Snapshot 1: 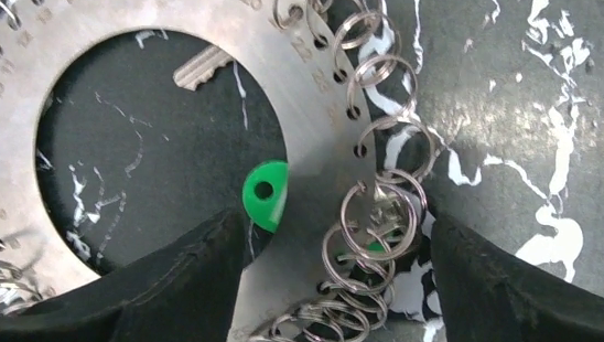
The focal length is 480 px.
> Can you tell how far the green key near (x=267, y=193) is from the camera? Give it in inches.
6.1
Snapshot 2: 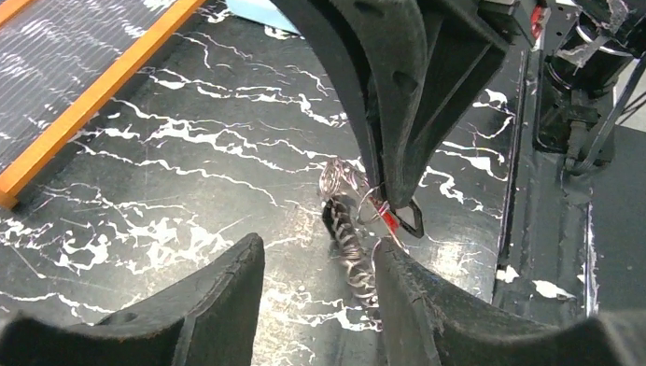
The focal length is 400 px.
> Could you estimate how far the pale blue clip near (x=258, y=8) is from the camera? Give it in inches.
17.3
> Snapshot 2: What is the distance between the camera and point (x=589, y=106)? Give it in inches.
15.4
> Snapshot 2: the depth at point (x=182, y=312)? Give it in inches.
3.0
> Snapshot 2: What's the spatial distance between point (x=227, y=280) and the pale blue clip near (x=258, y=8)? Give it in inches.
15.9
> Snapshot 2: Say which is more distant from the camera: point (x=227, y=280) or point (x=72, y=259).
point (x=72, y=259)
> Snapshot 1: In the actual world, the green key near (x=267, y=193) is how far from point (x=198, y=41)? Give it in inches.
2.1
